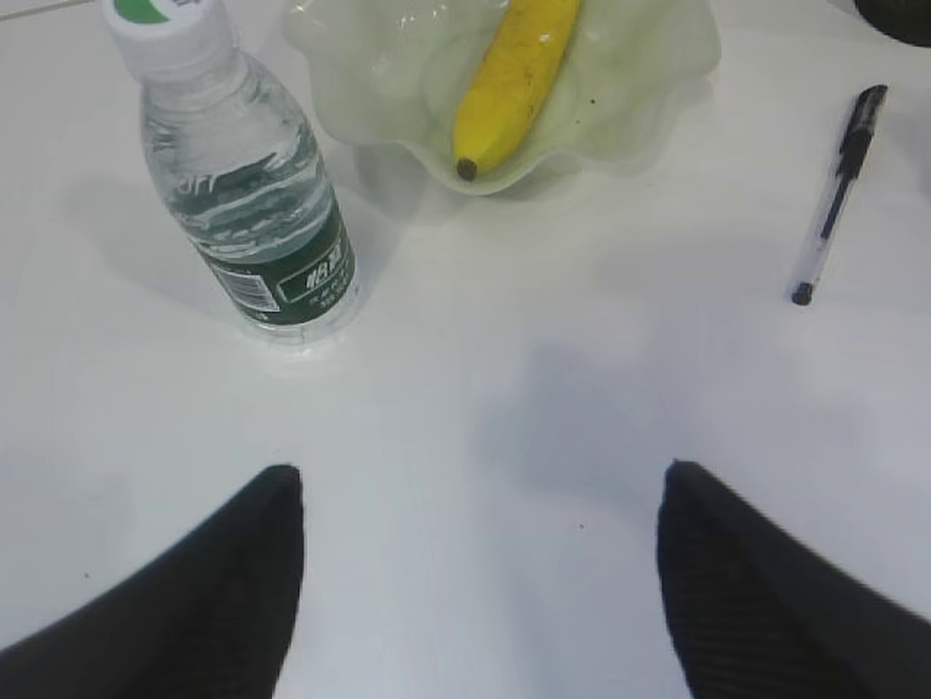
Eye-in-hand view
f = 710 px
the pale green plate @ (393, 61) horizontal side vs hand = Left.
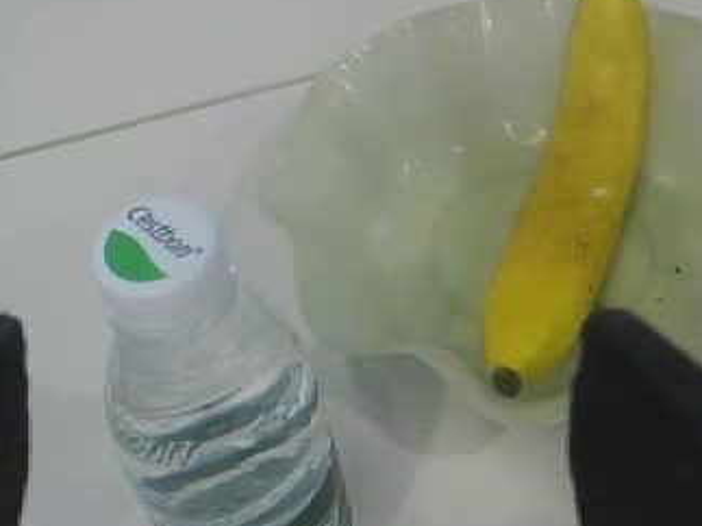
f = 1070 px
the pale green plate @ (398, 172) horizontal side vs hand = Right.
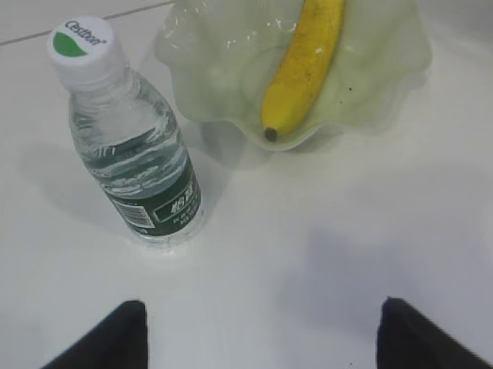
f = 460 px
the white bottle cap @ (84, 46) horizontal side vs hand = Left.
